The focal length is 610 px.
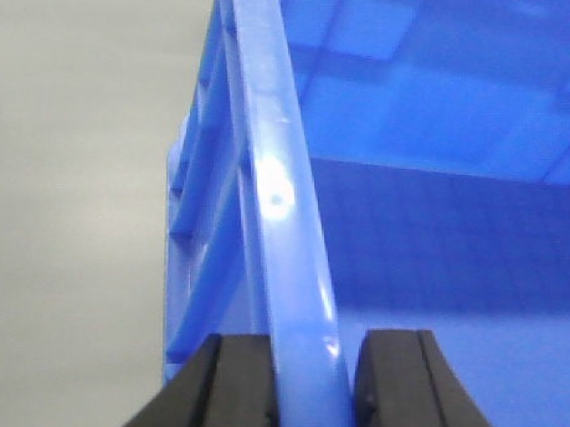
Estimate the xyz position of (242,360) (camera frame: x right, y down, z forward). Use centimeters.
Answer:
(-0.7, 2.4, 10.2)

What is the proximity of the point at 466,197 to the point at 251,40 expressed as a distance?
0.922 feet

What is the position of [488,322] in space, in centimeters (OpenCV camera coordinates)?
(11.8, 6.3, 35.3)

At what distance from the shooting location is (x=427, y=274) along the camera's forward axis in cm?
35.9

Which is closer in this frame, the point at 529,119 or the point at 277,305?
the point at 277,305

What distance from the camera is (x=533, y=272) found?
0.38 meters

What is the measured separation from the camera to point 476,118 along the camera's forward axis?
0.37m

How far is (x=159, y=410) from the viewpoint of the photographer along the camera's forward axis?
86 millimetres

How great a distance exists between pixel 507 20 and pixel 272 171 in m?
0.24

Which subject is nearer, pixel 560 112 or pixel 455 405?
pixel 455 405

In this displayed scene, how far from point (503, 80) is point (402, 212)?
0.322ft

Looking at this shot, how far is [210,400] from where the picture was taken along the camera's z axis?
0.09 metres

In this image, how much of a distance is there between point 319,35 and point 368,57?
32mm

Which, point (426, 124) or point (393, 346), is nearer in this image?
point (393, 346)

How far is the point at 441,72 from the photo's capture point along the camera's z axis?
335mm

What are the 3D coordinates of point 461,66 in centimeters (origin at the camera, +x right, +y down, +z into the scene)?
(9.7, -8.1, 33.2)

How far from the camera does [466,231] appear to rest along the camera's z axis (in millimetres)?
387

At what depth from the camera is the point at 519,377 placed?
337 millimetres

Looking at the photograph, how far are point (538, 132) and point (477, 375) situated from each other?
16.6 cm

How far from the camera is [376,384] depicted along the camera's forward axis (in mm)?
94

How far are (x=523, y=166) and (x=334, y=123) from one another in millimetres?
153
